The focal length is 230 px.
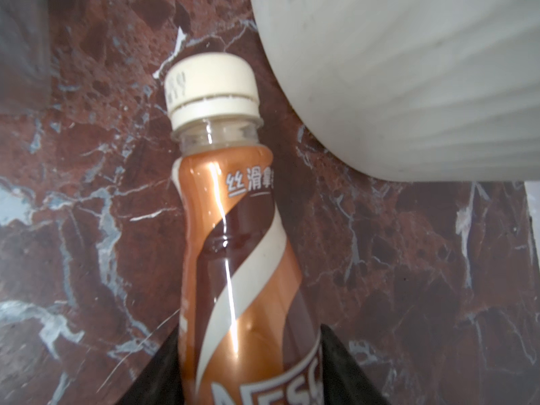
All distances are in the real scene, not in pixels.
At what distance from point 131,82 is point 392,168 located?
138mm

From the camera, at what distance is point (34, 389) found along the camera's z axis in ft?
0.272

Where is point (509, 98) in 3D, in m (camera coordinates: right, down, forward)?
(0.064, -0.026, 0.068)

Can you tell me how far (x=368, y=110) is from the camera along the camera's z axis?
0.099 metres

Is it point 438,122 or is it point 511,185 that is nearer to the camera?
point 438,122

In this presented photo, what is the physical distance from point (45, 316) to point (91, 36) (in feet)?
0.365

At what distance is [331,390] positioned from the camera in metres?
0.065

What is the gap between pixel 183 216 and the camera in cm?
10.8

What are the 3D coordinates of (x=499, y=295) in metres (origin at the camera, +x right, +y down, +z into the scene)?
(0.210, 0.080, 0.230)

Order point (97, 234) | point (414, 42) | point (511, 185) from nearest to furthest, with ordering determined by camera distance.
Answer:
1. point (414, 42)
2. point (97, 234)
3. point (511, 185)

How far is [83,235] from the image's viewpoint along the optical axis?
90 millimetres

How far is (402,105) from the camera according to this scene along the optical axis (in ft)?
0.291

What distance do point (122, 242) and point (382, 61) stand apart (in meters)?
0.122

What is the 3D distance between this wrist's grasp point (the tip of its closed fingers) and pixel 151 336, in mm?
47

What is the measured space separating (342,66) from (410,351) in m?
0.192

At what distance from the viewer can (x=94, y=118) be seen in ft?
0.300

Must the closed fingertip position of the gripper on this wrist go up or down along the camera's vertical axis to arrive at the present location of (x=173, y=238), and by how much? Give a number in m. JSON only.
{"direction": "up", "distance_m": 0.035}

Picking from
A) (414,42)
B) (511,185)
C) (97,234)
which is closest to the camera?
(414,42)

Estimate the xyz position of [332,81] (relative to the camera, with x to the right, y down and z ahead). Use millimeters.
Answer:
(26, -49, 101)

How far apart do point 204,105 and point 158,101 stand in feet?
0.163

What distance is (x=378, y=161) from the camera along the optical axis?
0.128 meters

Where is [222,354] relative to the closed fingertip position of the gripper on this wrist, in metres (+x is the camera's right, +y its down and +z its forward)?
(-0.003, -0.014, -0.035)

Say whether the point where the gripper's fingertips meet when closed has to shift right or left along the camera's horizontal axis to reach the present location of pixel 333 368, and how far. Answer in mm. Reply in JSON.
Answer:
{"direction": "right", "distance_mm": 28}

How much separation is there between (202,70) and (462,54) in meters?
0.072

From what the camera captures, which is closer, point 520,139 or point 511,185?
point 520,139

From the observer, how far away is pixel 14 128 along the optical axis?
8.0cm

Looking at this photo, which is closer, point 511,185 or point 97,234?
point 97,234
